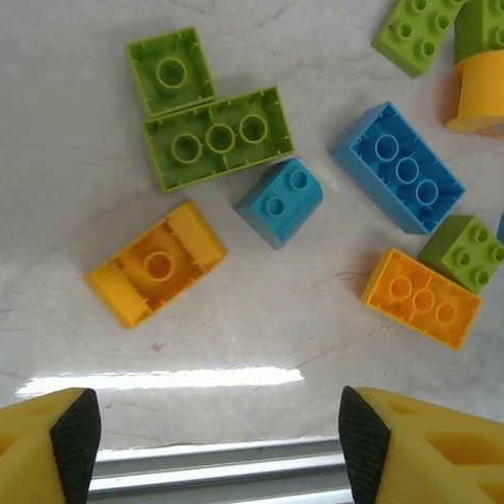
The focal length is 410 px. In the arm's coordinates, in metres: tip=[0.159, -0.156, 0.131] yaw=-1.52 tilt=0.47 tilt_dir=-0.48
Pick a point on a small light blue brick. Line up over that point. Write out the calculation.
Small light blue brick: at (382, 152)
Going straight down, the gripper lands at: (159, 313)
Error right in the picture ≈ 0.112 m
Error up in the picture ≈ 0.080 m
Picture right, in the arm's axes = (cos(yaw), sin(yaw)) = (cos(-1.52), sin(-1.52)) = (0.051, -0.999)
Picture up, in the arm's axes = (-sin(yaw), cos(yaw)) = (0.999, 0.051)
Move = error right · picture right + error up · picture up = 0.112 · (0.051, -0.999) + 0.080 · (0.999, 0.051) = (0.086, -0.108) m
Target = tip + move = (0.159, -0.156) + (0.086, -0.108) = (0.245, -0.264) m
Length of the move = √(0.086² + (-0.108)²) = 0.138 m
Already lined up (within 0.02 m)? 0.138 ≥ 0.02, so no
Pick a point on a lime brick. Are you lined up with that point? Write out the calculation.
Lime brick: at (464, 251)
Going straight down, the gripper lands at: (159, 313)
Error right in the picture ≈ 0.156 m
Error up in the picture ≈ 0.029 m
Picture right, in the arm's axes = (cos(yaw), sin(yaw)) = (cos(-1.52), sin(-1.52)) = (0.051, -0.999)
Picture up, in the arm's axes = (-sin(yaw), cos(yaw)) = (0.999, 0.051)
Move = error right · picture right + error up · picture up = 0.156 · (0.051, -0.999) + 0.029 · (0.999, 0.051) = (0.037, -0.154) m
Target = tip + move = (0.159, -0.156) + (0.037, -0.154) = (0.196, -0.310) m
Length of the move = √(0.037² + (-0.154)²) = 0.158 m
Lined up (within 0.02 m)? 0.158 ≥ 0.02, so no
